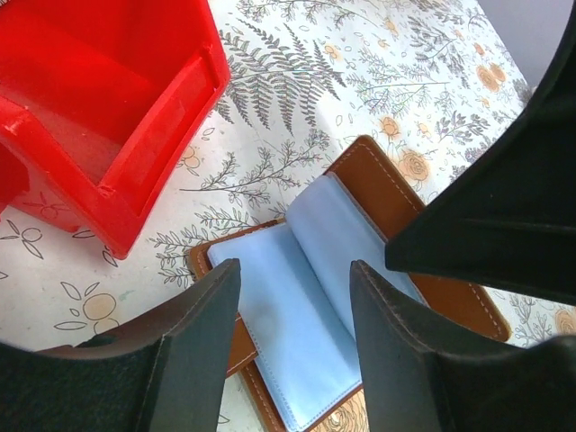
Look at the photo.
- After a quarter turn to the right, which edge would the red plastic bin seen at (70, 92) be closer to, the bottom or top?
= top
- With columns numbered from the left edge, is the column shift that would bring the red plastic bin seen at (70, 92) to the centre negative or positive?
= positive
